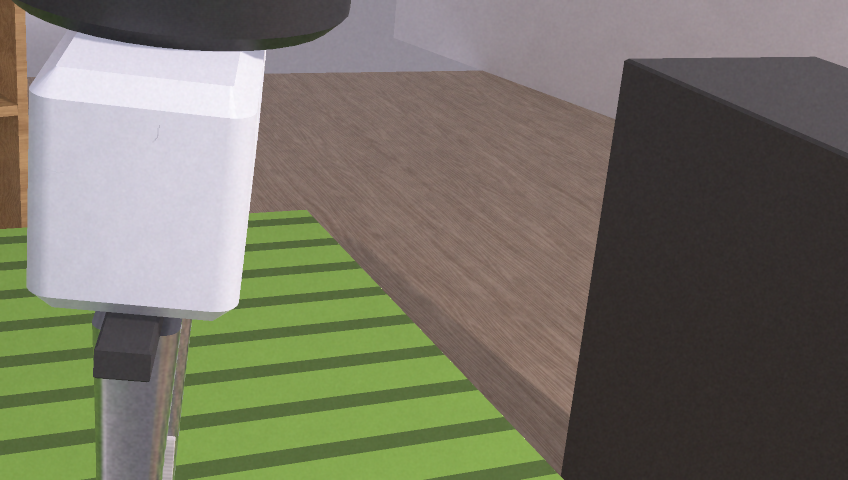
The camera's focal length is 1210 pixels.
<question>Find the distance between the point at (596, 234) and the camera.
A) 155 cm
B) 73 cm
C) 329 cm</question>
<answer>C</answer>
<question>Depth-wise, the point at (481, 5) or the point at (262, 104): which comes first?
A) the point at (262, 104)
B) the point at (481, 5)</question>
<answer>A</answer>
<question>How far from the camera would you say the point at (166, 477) is?
A) 83 cm
B) 31 cm
C) 50 cm</question>
<answer>B</answer>
<question>State how much farther from the camera the point at (479, 41) is than the point at (261, 159).
A) 213 cm
B) 88 cm
C) 56 cm
D) 137 cm</question>
<answer>D</answer>
